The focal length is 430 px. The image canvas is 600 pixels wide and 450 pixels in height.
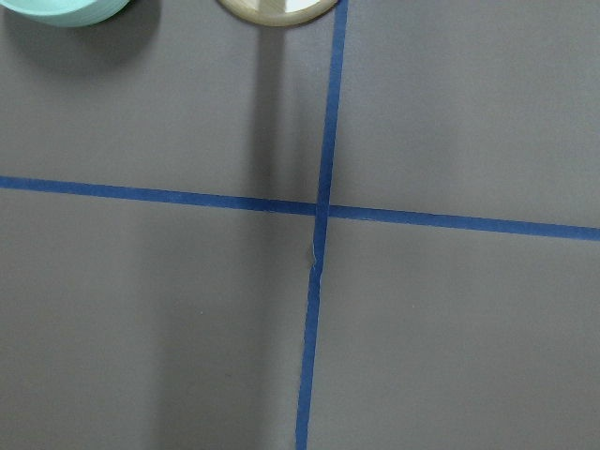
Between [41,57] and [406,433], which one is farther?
[41,57]

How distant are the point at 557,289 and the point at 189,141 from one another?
0.318 meters

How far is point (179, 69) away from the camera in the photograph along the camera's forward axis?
36.0 cm

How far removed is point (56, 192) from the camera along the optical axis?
35.9 cm

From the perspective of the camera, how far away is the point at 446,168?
34.9cm

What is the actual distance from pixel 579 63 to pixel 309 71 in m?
0.219

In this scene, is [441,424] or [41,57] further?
[41,57]

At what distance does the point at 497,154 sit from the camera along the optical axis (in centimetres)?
34.8

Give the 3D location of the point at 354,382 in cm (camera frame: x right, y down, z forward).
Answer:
(4.3, 12.6, 34.4)

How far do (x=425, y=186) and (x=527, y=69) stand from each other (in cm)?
12.6

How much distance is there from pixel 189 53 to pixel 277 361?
0.861ft

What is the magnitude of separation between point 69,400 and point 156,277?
0.122 metres

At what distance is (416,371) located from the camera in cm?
34.2

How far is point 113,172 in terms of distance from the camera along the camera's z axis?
0.358 metres

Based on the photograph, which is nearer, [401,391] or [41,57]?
[401,391]

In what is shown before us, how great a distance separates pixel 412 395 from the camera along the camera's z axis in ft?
1.121

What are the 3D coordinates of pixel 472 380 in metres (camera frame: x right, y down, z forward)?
(0.134, 0.123, 0.341)

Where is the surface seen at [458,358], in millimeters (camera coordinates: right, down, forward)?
(124, 107, 342)

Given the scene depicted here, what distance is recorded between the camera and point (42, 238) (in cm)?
35.8

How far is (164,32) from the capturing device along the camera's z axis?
36.2 cm

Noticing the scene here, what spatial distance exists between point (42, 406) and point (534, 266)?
41.2cm
